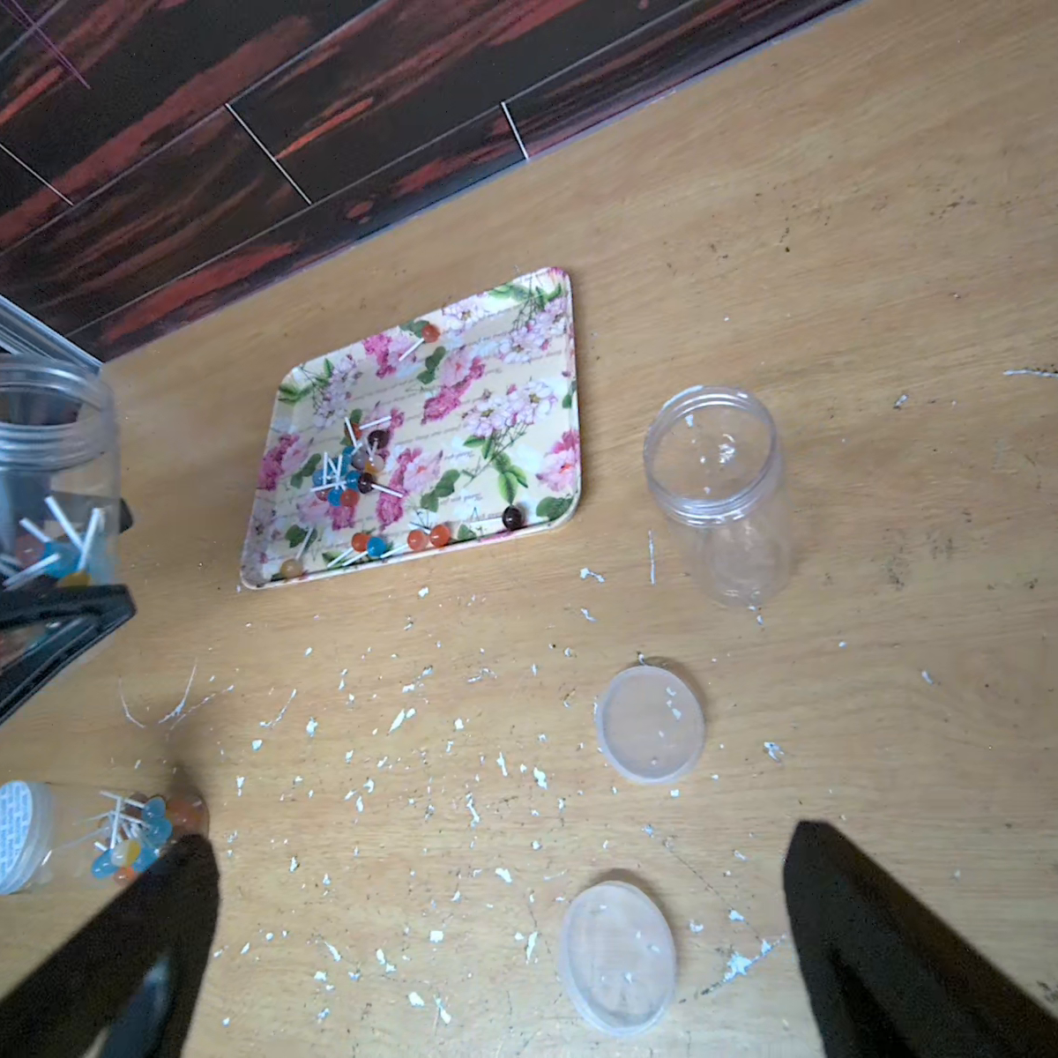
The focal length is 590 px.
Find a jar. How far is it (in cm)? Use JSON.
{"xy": [713, 446], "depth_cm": 23.9}
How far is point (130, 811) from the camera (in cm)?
39.3
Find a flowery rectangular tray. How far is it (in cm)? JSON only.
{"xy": [466, 380], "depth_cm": 46.9}
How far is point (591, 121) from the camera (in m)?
0.54
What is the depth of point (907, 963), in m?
0.07
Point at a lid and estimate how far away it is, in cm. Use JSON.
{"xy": [619, 949], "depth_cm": 28.1}
